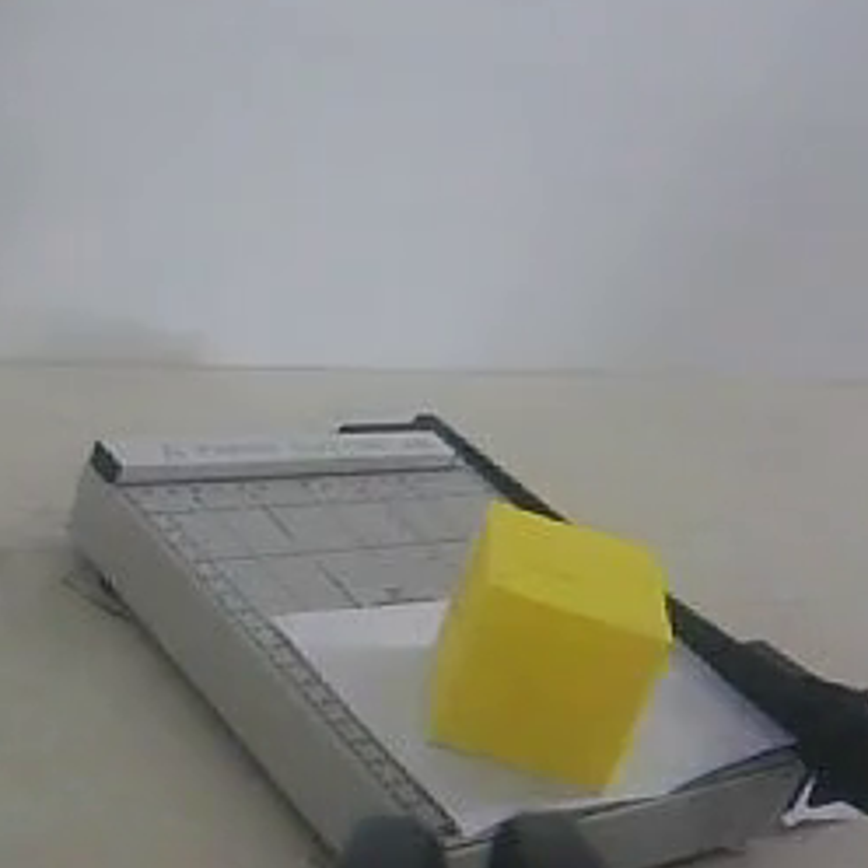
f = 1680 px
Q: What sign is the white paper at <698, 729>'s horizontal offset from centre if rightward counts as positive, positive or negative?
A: positive
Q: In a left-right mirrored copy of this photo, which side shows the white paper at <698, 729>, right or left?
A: left
